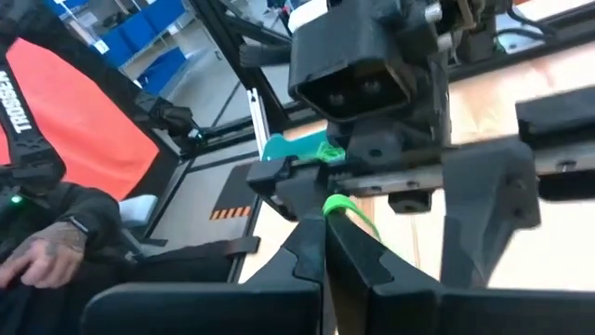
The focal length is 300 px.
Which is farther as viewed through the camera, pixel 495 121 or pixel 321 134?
pixel 321 134

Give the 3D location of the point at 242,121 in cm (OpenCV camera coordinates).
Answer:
(-12.7, -10.7, 67.9)

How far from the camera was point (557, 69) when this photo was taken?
403 millimetres

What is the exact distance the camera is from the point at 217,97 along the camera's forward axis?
3099 mm

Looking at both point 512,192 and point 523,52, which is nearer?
point 512,192

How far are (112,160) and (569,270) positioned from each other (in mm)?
2145

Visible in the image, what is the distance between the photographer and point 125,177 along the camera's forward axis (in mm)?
1935

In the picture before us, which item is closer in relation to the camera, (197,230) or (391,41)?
(391,41)

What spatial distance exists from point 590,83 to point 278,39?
42.0 cm

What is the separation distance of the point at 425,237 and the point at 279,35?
370mm

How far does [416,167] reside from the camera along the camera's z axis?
14.8 cm

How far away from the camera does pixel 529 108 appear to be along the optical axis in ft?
0.363

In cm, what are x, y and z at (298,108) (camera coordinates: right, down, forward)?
(0.1, -12.2, 61.1)

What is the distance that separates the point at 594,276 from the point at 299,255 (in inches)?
11.80

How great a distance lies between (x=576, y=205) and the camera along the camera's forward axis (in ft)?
0.915

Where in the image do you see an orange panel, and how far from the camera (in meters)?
(70, 112), 1.696 meters

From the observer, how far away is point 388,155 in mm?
152

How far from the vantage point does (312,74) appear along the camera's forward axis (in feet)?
0.411
